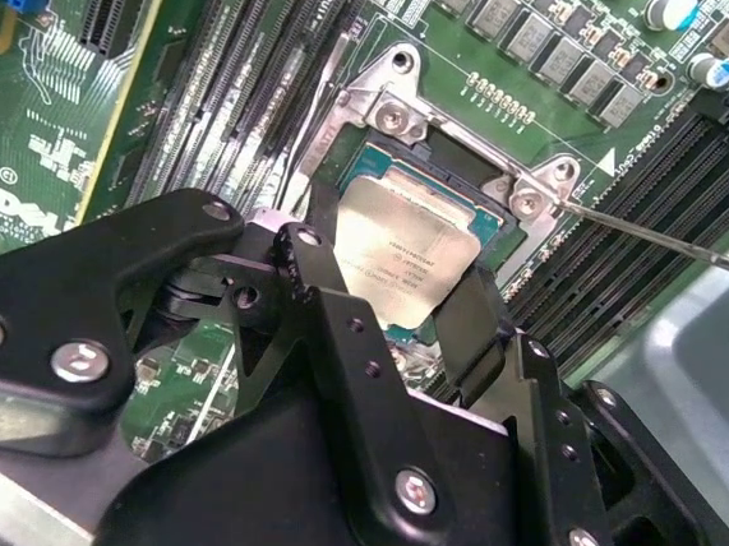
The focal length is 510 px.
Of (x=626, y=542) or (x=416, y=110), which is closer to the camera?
(x=626, y=542)

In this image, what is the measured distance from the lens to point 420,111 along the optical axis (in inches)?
5.34

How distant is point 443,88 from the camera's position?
13.6 cm

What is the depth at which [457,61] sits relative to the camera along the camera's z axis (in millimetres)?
133

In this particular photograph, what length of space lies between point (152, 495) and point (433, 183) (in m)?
0.109

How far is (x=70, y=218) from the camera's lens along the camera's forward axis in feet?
0.517

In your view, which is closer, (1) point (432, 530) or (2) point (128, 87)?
(1) point (432, 530)

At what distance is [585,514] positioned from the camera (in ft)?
0.248

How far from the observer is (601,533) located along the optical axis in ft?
0.241

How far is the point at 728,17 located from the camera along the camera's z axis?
127 millimetres

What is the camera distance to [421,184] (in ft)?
0.467

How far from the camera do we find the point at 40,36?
13.1 centimetres

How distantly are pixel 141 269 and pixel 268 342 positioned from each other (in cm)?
3.7

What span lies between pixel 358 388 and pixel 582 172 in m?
0.108

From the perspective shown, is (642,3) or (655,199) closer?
(642,3)

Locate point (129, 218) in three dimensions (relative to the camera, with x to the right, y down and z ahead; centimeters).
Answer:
(-4.3, -1.0, 9.2)

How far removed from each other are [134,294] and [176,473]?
1.37 inches

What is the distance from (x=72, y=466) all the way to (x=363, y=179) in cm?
9.8

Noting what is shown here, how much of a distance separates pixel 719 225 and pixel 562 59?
0.250ft

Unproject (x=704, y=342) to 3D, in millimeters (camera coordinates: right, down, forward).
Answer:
(108, 22, 159)

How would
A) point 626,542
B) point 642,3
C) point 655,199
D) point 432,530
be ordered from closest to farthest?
1. point 432,530
2. point 626,542
3. point 642,3
4. point 655,199

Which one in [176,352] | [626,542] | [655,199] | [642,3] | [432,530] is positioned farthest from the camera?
[176,352]

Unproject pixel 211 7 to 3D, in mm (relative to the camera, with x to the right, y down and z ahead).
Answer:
(-38, -67, 126)
